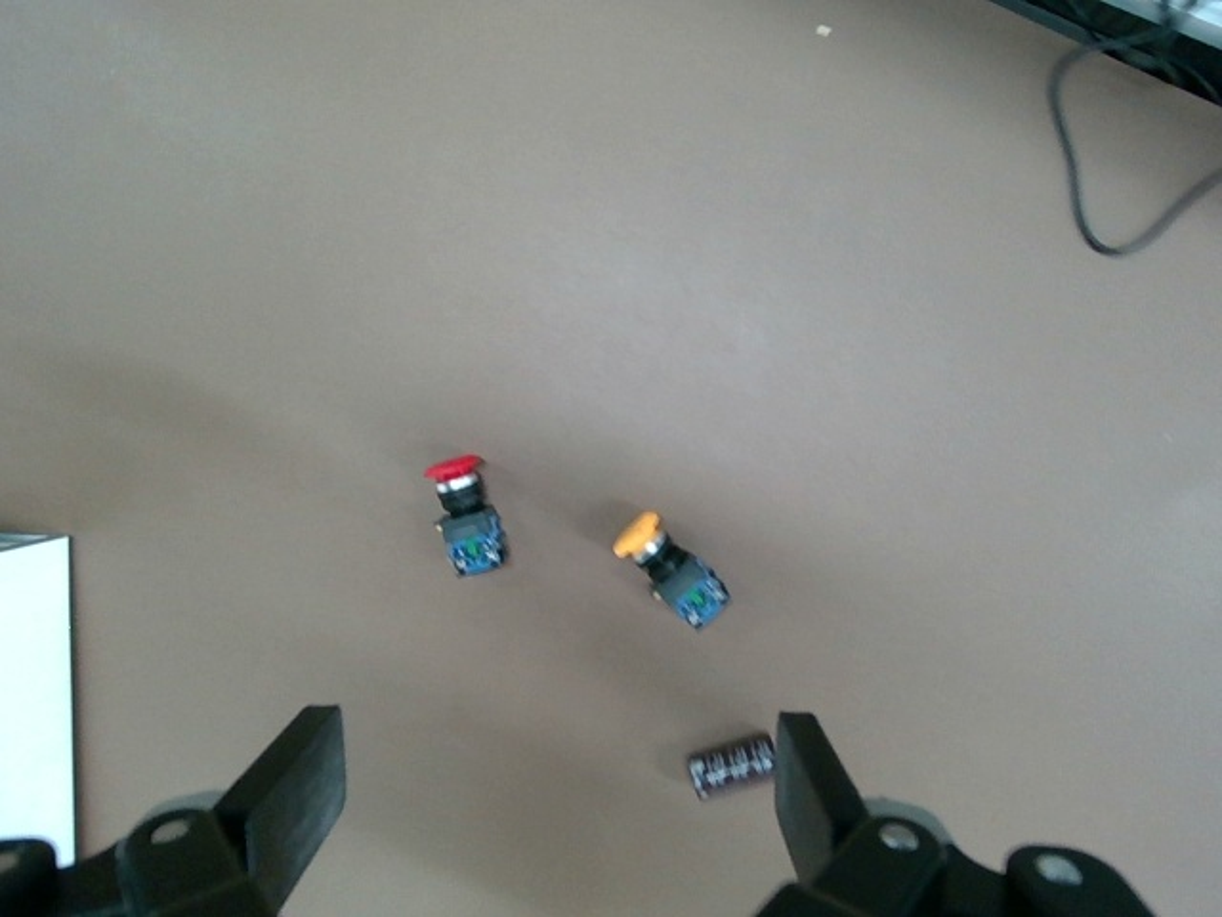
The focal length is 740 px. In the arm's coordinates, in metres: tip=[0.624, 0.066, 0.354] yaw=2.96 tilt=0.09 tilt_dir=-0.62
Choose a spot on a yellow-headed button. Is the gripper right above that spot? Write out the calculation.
Yellow-headed button: pixel (642, 530)
Going straight down, the gripper lands at: (635, 506)
Offset right in the image ≈ 0.005 m
Offset up in the image ≈ -0.013 m
Image right, in the arm's axes = (cos(yaw), sin(yaw)) = (cos(2.96), sin(2.96)) = (-0.984, 0.181)
Image up, in the arm's axes = (-sin(yaw), cos(yaw)) = (-0.181, -0.984)
Move = offset right * image right + offset up * image up = 0.005 * (-0.984, 0.181) + (-0.013) * (-0.181, -0.984) = (-0.003, 0.014) m
New position = tip + move = (0.624, 0.066) + (-0.003, 0.014) = (0.621, 0.080) m
Distance to move = sqrt((-0.003)^2 + 0.014^2) = 0.014 m
Lined up (within 0.02 m)? 0.014 < 0.02, so yes
